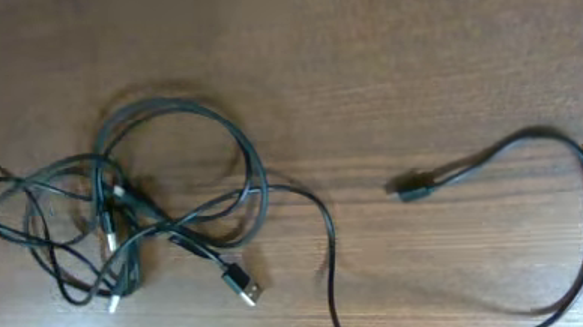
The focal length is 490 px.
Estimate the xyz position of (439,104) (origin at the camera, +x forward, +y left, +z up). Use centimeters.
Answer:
(27.1, -8.1, 3.2)

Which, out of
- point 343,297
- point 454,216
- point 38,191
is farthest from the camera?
point 38,191

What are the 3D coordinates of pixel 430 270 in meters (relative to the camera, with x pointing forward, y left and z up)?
(0.286, -0.082, -0.064)

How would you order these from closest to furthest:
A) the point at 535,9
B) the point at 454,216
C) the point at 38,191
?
1. the point at 535,9
2. the point at 454,216
3. the point at 38,191

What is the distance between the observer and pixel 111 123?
1.102ft

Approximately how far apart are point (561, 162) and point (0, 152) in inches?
15.01

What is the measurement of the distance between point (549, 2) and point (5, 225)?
40.0cm

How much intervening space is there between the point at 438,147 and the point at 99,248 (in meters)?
0.248

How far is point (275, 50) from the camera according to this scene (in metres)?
0.295

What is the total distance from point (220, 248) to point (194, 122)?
0.085m

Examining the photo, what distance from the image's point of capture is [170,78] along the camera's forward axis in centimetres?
31.8

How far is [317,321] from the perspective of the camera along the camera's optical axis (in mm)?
312

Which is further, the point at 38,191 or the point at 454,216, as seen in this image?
the point at 38,191

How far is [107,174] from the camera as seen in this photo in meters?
0.342

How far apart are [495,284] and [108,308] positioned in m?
0.272

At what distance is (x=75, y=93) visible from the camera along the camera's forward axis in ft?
1.119

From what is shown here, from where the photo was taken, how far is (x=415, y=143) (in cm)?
27.8

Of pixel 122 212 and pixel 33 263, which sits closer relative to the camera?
pixel 122 212

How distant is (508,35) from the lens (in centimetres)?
25.7

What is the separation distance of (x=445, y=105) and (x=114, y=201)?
0.744ft

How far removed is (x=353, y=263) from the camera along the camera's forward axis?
0.299 metres

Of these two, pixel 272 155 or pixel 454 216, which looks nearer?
pixel 454 216

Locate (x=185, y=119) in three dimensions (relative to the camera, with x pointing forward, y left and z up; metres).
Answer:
(0.319, 0.069, 0.028)
